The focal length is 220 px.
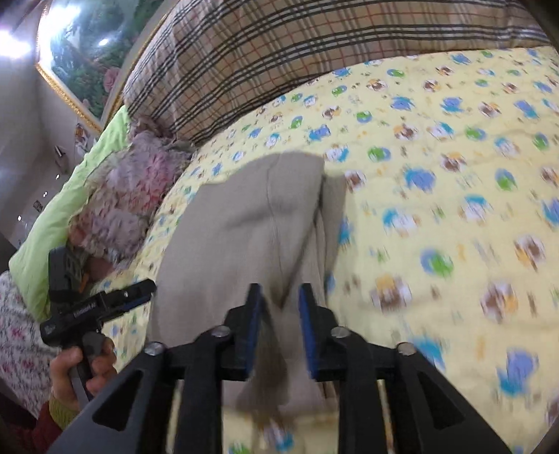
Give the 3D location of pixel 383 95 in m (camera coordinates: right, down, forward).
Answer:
(0.155, -0.198, 0.260)

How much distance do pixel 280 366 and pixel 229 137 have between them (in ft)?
1.602

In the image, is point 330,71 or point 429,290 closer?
point 429,290

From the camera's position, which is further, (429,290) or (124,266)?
(124,266)

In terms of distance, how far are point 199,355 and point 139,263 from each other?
51.5 centimetres

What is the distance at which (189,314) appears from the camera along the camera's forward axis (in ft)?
0.580

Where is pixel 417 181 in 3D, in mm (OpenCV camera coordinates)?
(141, -47, 190)

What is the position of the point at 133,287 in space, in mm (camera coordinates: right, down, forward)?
(-162, 66, 199)

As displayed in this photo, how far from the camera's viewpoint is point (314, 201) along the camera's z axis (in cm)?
19.4

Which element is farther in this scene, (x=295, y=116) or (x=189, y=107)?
(x=189, y=107)

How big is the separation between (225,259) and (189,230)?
9.8cm

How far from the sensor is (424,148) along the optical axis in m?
0.203

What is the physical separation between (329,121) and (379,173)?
131 mm

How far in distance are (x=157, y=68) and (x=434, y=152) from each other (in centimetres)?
62.8

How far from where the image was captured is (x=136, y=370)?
5.1 centimetres

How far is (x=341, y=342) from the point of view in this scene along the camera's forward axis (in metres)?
0.070

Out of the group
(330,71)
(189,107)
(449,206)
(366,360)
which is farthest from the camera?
(189,107)

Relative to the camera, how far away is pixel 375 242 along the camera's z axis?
0.593 ft

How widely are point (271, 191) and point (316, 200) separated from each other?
1.77 inches

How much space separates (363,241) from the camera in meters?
0.187

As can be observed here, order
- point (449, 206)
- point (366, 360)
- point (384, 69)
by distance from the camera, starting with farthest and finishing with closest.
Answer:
1. point (384, 69)
2. point (449, 206)
3. point (366, 360)

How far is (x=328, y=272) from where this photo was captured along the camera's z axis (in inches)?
7.38

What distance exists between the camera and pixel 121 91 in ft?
2.370
